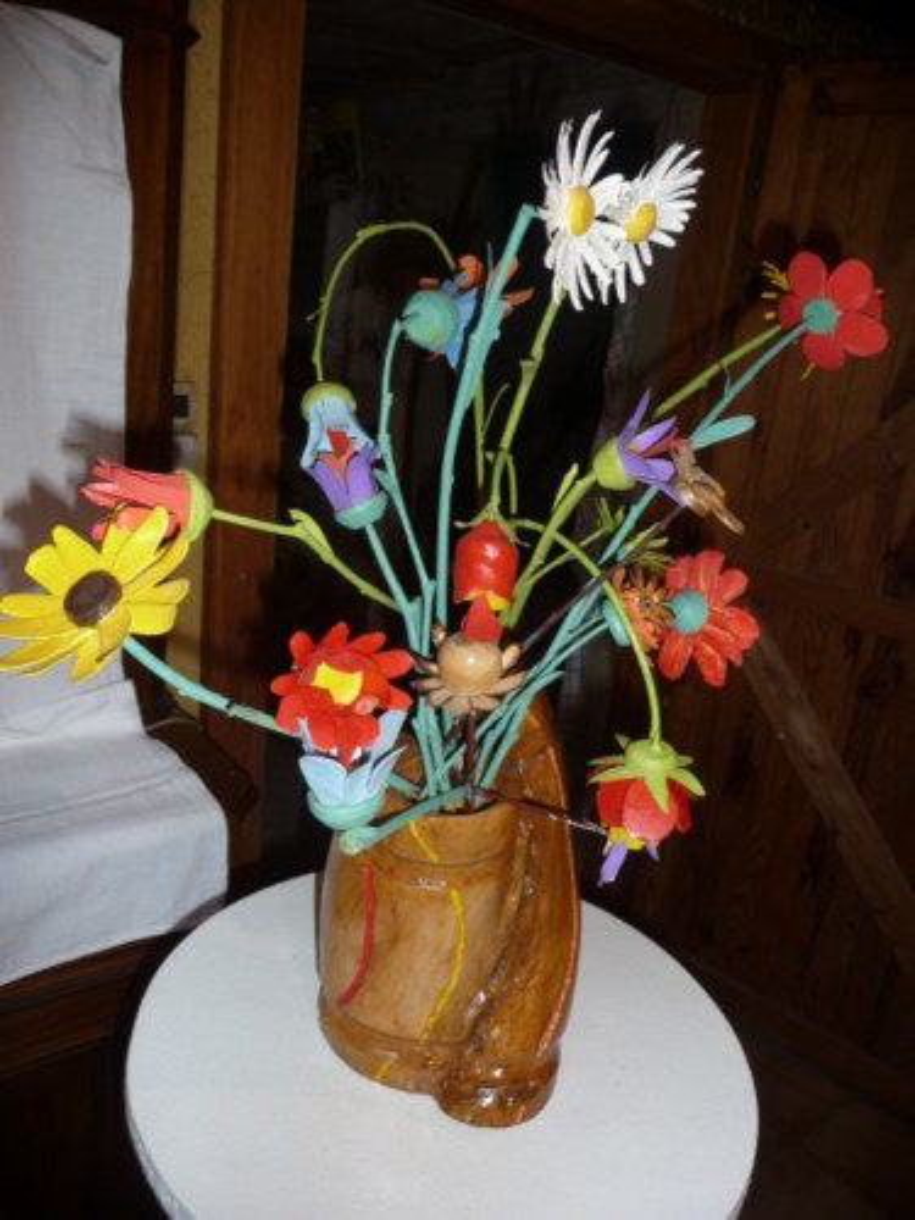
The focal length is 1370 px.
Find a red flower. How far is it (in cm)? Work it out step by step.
Position in the image: (340, 689)
Edges: (284, 728), (403, 650)
Span in pixels = √((403 − 284)² + (728 − 650)²) = 142 px
Real span ≈ 8.4 cm
Distance = focal length × real span ÷ span in pixels = 1370 × 8.4 ÷ 142 = 81.0 cm
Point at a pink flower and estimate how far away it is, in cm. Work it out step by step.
Position in the image: (706, 618)
Edges: (706, 552), (706, 679)
Span in pixels = 679 − 552 = 127 px
Real span ≈ 8.5 cm
Distance = focal length × real span ÷ span in pixels = 1370 × 8.5 ÷ 127 = 91.7 cm
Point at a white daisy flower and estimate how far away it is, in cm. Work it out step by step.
Position in the image: (581, 215)
Edges: (579, 308), (589, 115)
Span in pixels = √((589 − 579)² + (308 − 115)²) = 193 px
Real span ≈ 11.5 cm
Distance = focal length × real span ÷ span in pixels = 1370 × 11.5 ÷ 193 = 81.6 cm
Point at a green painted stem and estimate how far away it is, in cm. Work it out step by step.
Position in the image: (464, 398)
Edges: (440, 618), (528, 203)
Span in pixels = √((528 − 440)² + (618 − 203)²) = 424 px
Real span ≈ 26.9 cm
Distance = focal length × real span ÷ span in pixels = 1370 × 26.9 ÷ 424 = 86.9 cm
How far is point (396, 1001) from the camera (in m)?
0.968
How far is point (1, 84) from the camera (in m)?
1.219
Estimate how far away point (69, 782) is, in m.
1.308
